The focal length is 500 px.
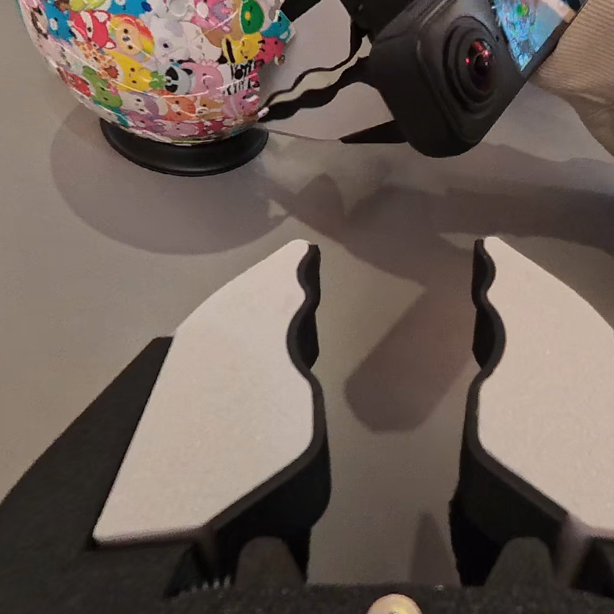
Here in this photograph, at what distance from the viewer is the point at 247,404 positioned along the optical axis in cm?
8.2

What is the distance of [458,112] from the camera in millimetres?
141

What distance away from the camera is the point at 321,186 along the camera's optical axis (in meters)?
0.297

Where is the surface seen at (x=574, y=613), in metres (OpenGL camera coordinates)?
(0.027, -0.031, -0.047)

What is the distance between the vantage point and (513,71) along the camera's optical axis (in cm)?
15.1

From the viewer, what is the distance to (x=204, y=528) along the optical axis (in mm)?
67

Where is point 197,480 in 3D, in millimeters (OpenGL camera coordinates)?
(-13, -23, -72)

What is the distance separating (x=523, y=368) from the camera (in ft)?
0.263

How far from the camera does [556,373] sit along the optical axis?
0.078 meters

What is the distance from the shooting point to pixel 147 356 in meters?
0.095

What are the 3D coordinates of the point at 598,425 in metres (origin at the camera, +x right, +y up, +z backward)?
(0.044, -0.018, -0.069)

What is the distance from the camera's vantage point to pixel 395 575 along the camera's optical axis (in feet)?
0.636
